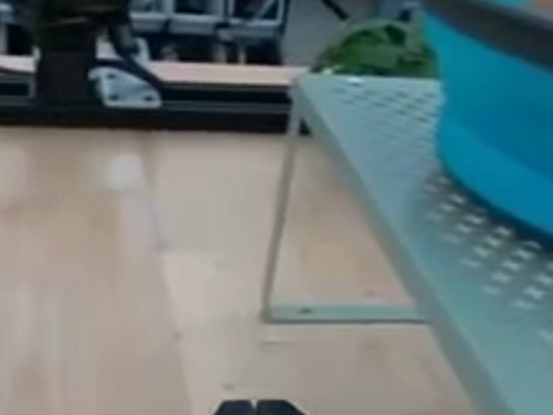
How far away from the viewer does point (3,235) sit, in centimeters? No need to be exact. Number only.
54
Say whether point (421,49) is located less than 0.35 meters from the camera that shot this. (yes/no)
No.
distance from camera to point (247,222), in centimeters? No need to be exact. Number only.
61
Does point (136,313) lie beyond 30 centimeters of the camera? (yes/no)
Yes.
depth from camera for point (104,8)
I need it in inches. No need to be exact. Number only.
27
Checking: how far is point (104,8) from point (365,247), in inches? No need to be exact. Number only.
12
